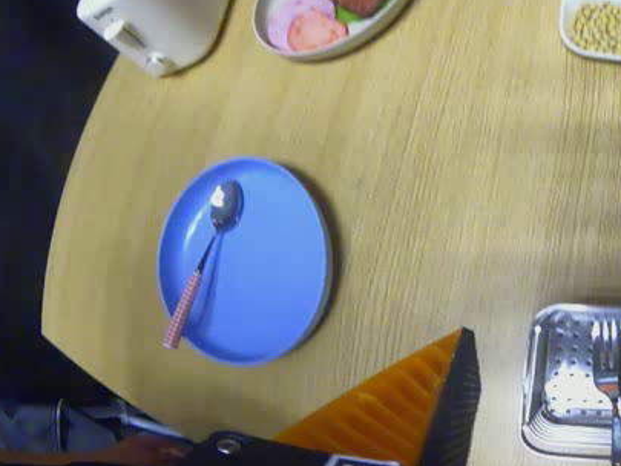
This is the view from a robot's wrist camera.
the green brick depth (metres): green brick not found
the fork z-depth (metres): 0.256
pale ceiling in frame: no
